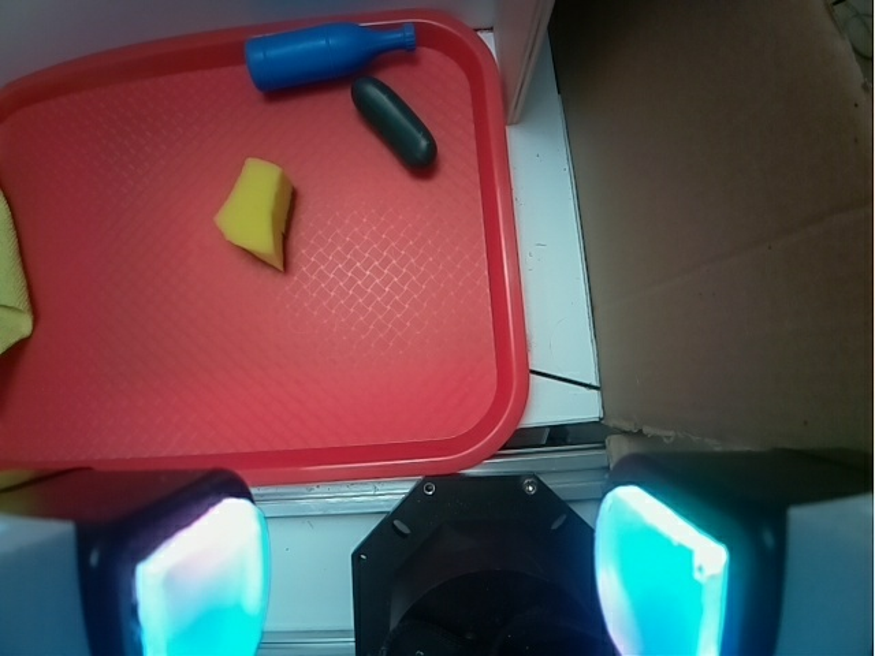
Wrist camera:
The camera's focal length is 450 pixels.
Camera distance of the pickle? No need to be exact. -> roughly 30 centimetres
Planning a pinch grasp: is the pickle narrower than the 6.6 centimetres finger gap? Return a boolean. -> true
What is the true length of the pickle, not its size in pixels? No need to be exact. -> roughly 8 centimetres
